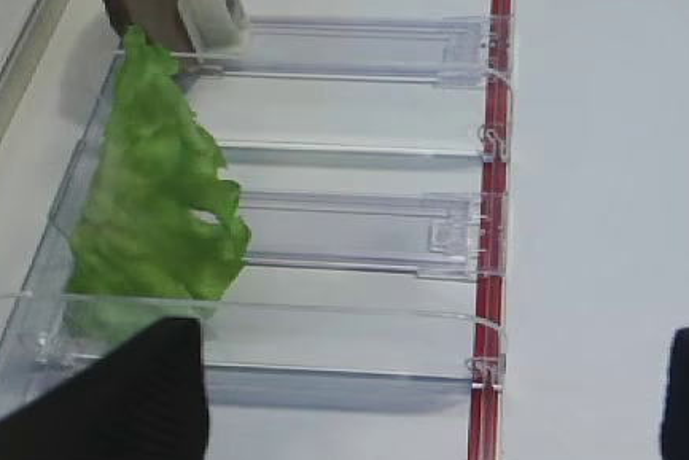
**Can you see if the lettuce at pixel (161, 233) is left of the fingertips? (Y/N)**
Y

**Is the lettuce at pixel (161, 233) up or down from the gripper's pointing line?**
down

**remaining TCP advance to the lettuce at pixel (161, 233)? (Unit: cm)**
14.6 cm

